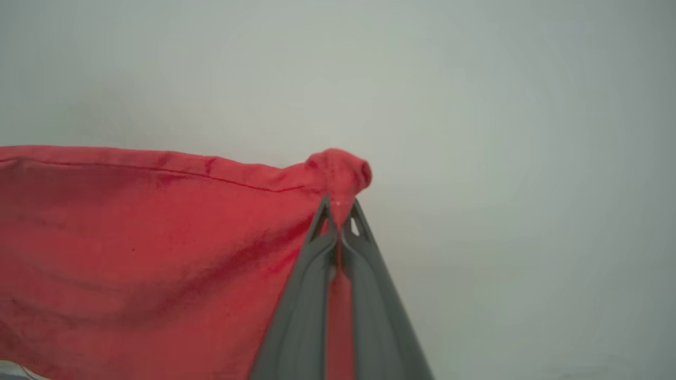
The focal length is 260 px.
<question>The point at 545,25 — depth?</question>
<answer>24.8cm</answer>
<question>How far is it from the point at 406,236 over to the point at 545,25?</question>
<answer>25.9cm</answer>
<question>Compare the depth of the point at 147,46 and the point at 121,119; which is closer to the camera?</question>
<answer>The point at 147,46</answer>
<question>How far is the point at 147,46 from the point at 245,147?</question>
<answer>15.7cm</answer>
<question>The point at 601,343 to the point at 121,119, how far?</question>
<answer>66.8cm</answer>
<question>Estimate depth: the point at 245,147.</question>
<answer>30.5cm</answer>
<question>closest to cam between the point at 64,117 and the point at 406,236?</question>
<answer>The point at 406,236</answer>
<question>What's the range from the camera to the point at 601,343?</question>
<answer>29.4cm</answer>
